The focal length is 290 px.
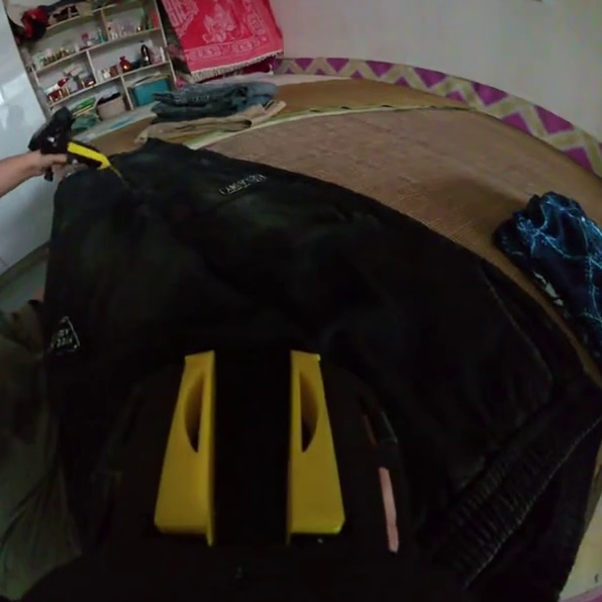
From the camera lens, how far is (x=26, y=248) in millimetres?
1808

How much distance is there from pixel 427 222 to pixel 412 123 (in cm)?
69.9

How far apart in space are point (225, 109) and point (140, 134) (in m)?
0.320

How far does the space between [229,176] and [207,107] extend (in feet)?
1.493

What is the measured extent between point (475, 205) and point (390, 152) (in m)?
0.257

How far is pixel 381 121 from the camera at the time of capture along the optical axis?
849 mm

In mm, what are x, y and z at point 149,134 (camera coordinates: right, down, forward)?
(-466, -574, 808)

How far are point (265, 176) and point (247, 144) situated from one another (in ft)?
0.869

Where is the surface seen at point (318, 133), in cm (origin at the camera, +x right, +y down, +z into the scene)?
(5.8, -44.6, 72.3)

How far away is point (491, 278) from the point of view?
0.292 m

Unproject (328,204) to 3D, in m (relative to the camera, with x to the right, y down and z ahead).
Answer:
(0.040, -0.135, 0.402)

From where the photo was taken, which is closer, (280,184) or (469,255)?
(469,255)

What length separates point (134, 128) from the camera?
1.116 metres

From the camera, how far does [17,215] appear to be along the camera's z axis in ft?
5.237

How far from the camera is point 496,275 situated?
0.294 m

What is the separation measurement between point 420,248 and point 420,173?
31.7 cm

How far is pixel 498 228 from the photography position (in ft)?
1.203

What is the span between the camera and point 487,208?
459 millimetres

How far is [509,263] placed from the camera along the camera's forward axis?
0.351 m
